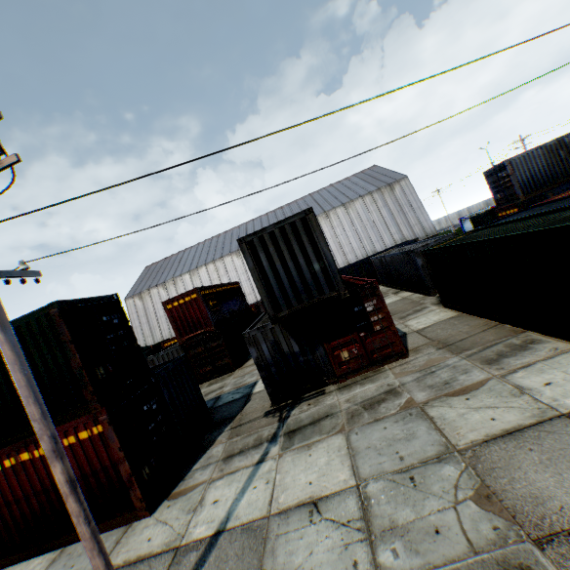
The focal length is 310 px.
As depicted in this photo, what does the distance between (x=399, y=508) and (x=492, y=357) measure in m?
5.56

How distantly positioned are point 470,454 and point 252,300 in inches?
1647

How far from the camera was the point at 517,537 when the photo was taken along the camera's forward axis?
4124mm

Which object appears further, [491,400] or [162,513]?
[162,513]

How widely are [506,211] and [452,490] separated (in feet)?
77.9

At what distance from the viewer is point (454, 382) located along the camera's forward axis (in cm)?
839

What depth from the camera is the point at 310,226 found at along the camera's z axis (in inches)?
382

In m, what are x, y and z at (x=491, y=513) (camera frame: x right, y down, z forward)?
(2.96, 3.28, 4.56)

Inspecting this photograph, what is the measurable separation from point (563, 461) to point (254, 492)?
232 inches

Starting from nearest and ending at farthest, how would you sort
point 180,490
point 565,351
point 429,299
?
point 565,351
point 180,490
point 429,299

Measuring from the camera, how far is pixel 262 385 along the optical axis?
15.1 m

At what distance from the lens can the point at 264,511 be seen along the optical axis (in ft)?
21.2

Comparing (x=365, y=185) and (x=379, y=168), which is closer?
(x=365, y=185)

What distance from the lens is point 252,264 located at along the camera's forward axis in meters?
9.88

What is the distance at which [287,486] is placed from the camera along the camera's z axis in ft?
22.8

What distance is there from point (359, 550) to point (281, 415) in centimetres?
610

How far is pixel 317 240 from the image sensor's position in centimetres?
972

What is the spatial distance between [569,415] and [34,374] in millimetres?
11878

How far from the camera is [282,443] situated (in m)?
8.87

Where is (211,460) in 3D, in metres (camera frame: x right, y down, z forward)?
(-2.28, 5.39, 9.62)

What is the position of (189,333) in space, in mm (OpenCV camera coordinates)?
(-6203, 3126, 20201)

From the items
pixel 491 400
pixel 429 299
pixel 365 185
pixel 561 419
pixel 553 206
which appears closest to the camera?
pixel 561 419

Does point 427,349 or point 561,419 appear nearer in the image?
point 561,419
